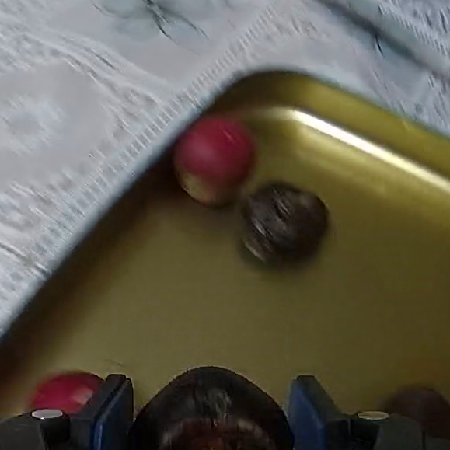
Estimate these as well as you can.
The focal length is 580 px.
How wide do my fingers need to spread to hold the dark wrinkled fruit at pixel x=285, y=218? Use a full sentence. The real-world width of the dark wrinkled fruit at pixel x=285, y=218 is close to 41 mm.
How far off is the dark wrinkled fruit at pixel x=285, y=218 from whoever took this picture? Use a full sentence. In camera coordinates, the dark wrinkled fruit at pixel x=285, y=218 has a depth of 262 mm.
